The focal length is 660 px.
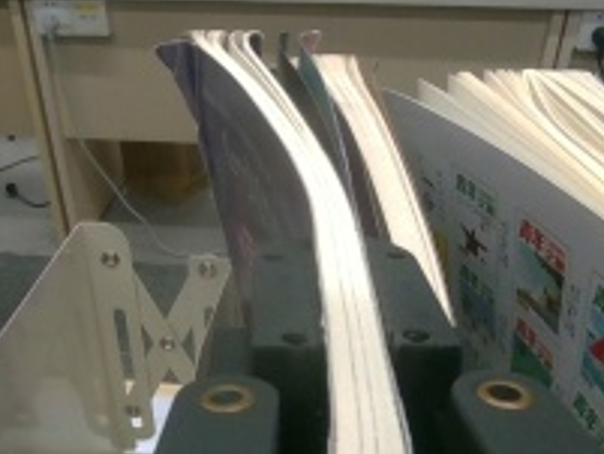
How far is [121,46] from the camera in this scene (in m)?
1.496

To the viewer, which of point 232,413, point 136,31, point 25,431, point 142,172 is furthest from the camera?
point 142,172

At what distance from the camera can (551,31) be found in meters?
1.408

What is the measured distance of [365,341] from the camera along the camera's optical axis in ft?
0.263

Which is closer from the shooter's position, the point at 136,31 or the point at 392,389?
the point at 392,389

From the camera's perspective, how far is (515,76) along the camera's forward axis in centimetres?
23.5

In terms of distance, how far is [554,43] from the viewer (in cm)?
142.3

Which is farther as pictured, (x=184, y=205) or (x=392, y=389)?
(x=184, y=205)

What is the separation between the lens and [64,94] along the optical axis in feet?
5.168

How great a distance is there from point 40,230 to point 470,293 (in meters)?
1.816

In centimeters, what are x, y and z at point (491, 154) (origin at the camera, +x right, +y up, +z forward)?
(5.4, 2.1, 19.2)

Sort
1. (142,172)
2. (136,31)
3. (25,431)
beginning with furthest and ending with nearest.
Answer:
(142,172) → (136,31) → (25,431)

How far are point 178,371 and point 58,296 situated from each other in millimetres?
97

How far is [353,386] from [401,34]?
1.442 meters

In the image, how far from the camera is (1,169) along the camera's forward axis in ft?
7.148

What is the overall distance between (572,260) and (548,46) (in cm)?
139.6

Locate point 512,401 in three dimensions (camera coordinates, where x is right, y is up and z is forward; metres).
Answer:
(0.023, -0.019, 0.071)

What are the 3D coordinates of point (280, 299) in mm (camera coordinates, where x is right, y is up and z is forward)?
(-3, -10, 86)

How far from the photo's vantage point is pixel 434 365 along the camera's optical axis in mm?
78

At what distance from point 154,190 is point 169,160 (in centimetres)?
12.4

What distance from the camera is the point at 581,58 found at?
1.432 metres

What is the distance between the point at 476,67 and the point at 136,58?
2.519 ft

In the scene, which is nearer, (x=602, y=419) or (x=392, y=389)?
(x=392, y=389)
